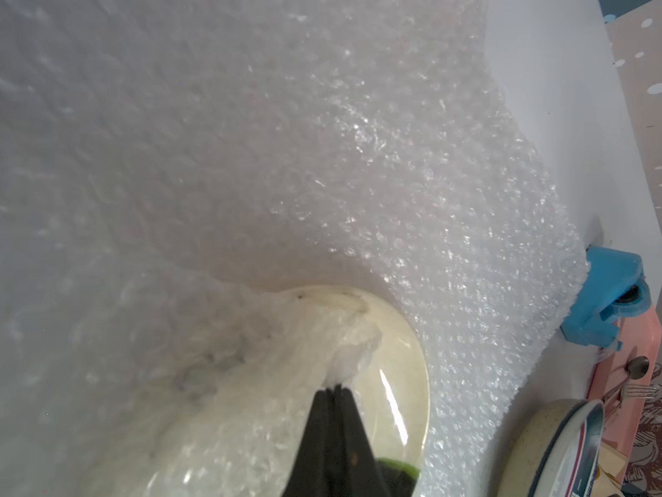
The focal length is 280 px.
Seen from the camera, point (217, 63) lies at a depth of 4in.
In camera coordinates, the plate at (399, 365) has a depth of 5in.
Taking depth into account, point (538, 140) and point (333, 208) are 8in apart.
Between the wrap at (321, 172) and point (119, 123), the one that comes first in depth is point (119, 123).
From the look of it, point (432, 421) is 7in from the camera.
The distance between the lens and point (333, 208) is 5in.
Seen from the camera, point (56, 269) lies at a depth of 3in.
